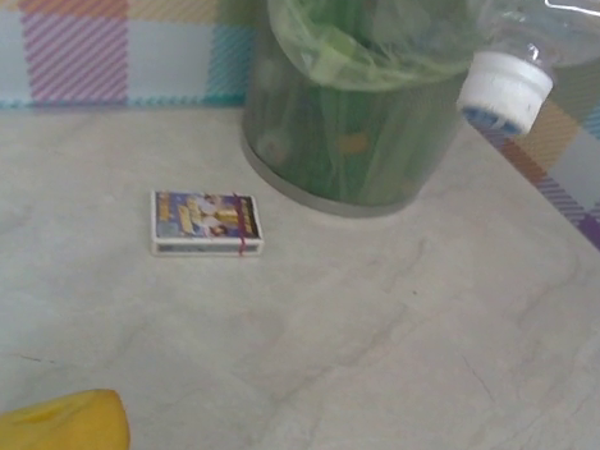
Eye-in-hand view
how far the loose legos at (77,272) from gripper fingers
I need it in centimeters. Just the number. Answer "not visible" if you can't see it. not visible
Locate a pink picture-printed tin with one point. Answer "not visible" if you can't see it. not visible
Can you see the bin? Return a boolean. True
